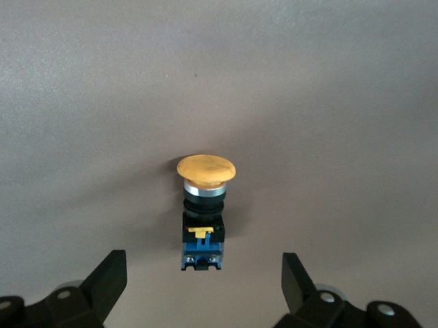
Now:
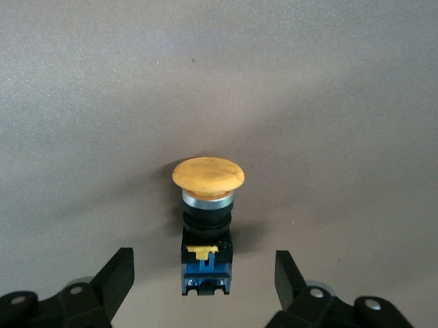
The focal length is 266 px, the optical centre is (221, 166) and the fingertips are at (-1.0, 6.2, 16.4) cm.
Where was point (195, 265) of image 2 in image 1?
[193, 243]
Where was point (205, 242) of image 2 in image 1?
[202, 224]
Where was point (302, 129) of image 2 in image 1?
[282, 133]
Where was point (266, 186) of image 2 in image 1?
[252, 179]
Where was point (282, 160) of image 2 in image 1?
[266, 158]
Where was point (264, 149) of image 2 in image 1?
[251, 149]
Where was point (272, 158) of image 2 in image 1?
[258, 156]
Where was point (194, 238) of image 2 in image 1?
[192, 221]
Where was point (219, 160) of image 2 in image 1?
[214, 157]
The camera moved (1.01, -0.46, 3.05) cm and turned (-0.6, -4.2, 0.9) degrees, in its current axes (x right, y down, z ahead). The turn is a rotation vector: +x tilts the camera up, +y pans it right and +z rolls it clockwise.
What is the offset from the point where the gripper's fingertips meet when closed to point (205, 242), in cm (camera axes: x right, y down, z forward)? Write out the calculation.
Same point in image 1: (202, 224)
Lens distortion: small
Without the rotation = (202, 224) rotated by (0.6, 4.2, -0.9) degrees = (222, 221)
Parallax in y = 221 - 242 = -21 px
Pixels from centre = 221 - 166 = 55 px
Depth = (focal length * move down - pixels from centre * move ahead) / parallax = (266 * (-0.46) - 55 * 3.05) / (-21) = (-122.36 - 167.75) / (-21) = -290.11 / (-21) = 13.8 cm
Right of the camera = (x - centre x) * depth / focal length = (205 - 221) * 13.8 / 266 = -0.8 cm
Down from the camera = (y - centre y) * depth / focal length = (242 - 166) * 13.8 / 266 = 3.9 cm
Offset = (right, down, depth) - fingertips = (-0.8, 3.9, 13.8) - (-1.0, 6.2, 16.4) = (0.2, -2.3, -2.6) cm
Is that point where the fingertips would close? no
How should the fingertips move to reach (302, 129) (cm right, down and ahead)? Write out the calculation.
Same point in image 1: (282, 133)
Lens distortion: small
Without the rotation = (282, 133) rotated by (0.6, 4.2, -0.9) degrees = (302, 128)
Parallax in y = 128 - 129 = -1 px, too small to triangulate
Depth: about 15.6 cm
Right of the camera = (x - centre x) * depth / focal length = (302 - 221) * 15.6 / 266 = 4.8 cm
Down from the camera = (y - centre y) * depth / focal length = (129 - 166) * 15.6 / 266 = -2.2 cm
Offset = (right, down, depth) - fingertips = (4.8, -2.2, 15.6) - (-1.0, 6.2, 16.4) = (5.8, -8.4, -0.8) cm
Is that point where the fingertips would close? no
